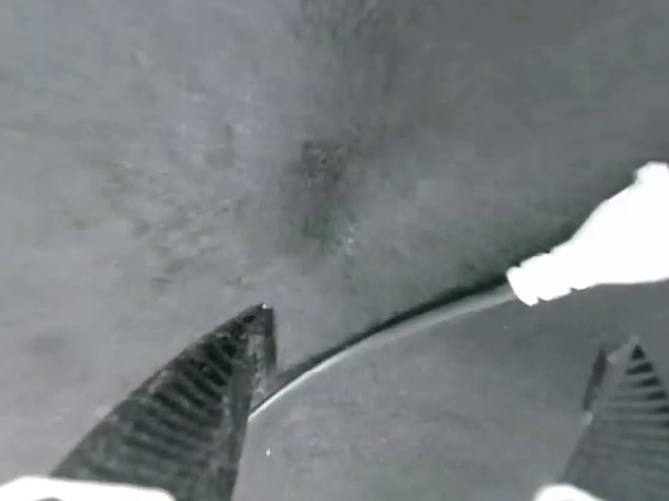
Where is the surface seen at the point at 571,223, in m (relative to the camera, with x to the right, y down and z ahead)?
(0.054, -0.006, 0.128)

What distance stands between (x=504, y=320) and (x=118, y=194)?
0.101 m

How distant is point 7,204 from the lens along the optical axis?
121 mm

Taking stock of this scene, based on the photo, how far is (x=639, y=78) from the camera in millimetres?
107

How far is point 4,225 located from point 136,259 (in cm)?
3.0

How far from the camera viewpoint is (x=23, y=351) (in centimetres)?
14.9

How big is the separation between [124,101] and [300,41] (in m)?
0.037

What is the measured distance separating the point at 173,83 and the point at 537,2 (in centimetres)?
6.9

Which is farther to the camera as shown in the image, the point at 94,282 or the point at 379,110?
the point at 94,282

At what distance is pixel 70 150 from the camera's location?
11.3 centimetres

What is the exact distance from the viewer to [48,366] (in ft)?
0.500

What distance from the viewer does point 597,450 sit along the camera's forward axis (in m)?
0.090

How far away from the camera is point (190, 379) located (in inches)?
3.99

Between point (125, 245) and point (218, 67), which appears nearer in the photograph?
point (218, 67)

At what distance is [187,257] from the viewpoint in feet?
0.423

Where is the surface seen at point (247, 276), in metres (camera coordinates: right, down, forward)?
(-0.021, 0.006, 0.132)

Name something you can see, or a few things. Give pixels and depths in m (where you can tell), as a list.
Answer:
- white two-prong plug (638,239): 0.126 m
- black mat (178,113): 0.109 m
- thin cable (395,329)

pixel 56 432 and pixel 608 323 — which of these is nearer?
pixel 608 323
